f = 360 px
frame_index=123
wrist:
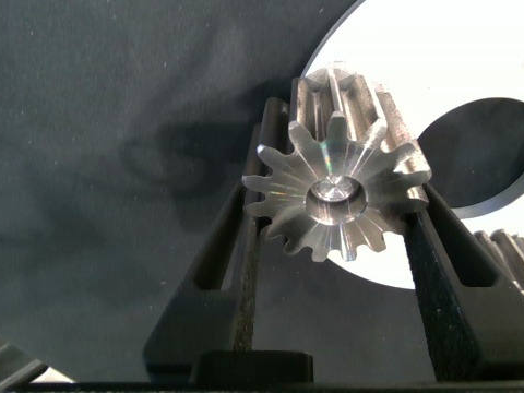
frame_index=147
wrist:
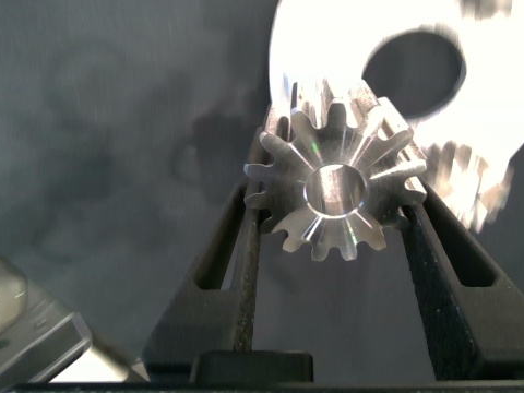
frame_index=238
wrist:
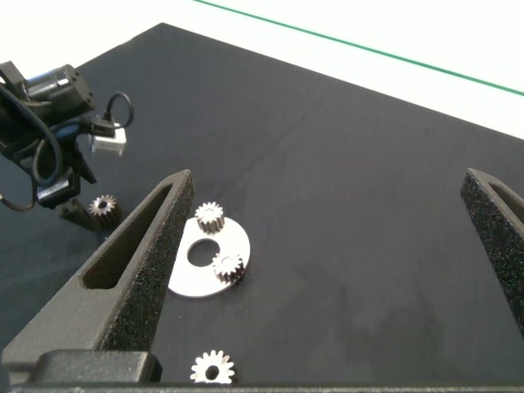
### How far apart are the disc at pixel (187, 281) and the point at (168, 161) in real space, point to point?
The direct distance between the disc at pixel (187, 281) and the point at (168, 161) works out to 262 millimetres.

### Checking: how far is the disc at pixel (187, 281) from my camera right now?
From the viewpoint of this photo, the disc at pixel (187, 281) is 513 millimetres away.

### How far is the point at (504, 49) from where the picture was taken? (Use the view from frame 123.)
The distance from the camera to the point at (504, 49) is 97 millimetres.

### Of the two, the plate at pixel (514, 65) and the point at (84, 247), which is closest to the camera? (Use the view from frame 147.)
Looking at the plate at pixel (514, 65) and the point at (84, 247), what sits nearer the lens is the plate at pixel (514, 65).

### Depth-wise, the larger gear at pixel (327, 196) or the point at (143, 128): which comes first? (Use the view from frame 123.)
Of the larger gear at pixel (327, 196) and the point at (143, 128), the shallower in depth is the larger gear at pixel (327, 196).

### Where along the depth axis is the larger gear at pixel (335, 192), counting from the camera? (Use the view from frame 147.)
The camera sees the larger gear at pixel (335, 192) at a depth of 96 millimetres.

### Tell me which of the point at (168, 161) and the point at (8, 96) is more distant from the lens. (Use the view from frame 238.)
When the point at (168, 161) and the point at (8, 96) are compared by camera distance, the farther is the point at (168, 161).

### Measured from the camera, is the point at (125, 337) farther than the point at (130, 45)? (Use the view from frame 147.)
Yes

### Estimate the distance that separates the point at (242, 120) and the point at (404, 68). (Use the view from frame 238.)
The distance from the point at (242, 120) to the point at (404, 68) is 416 millimetres.

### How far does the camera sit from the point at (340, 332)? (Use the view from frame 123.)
The estimated depth of the point at (340, 332) from the camera is 196 millimetres.

